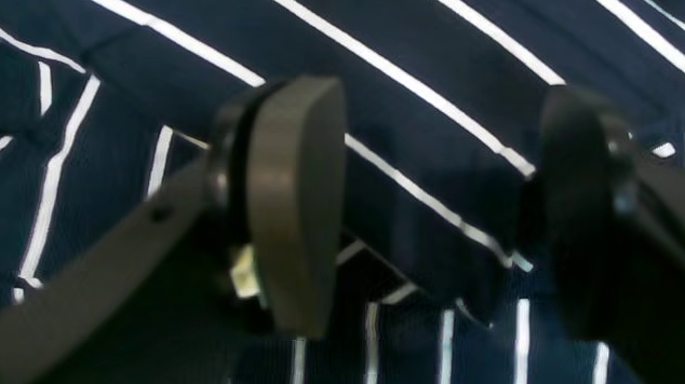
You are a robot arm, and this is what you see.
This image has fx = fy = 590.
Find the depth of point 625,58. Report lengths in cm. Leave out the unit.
16.4
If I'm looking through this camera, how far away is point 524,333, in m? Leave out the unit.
0.192
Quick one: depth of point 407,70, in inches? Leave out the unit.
6.7
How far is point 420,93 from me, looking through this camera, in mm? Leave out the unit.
171
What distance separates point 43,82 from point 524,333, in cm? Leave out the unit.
17.8
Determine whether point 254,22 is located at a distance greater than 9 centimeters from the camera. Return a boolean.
true
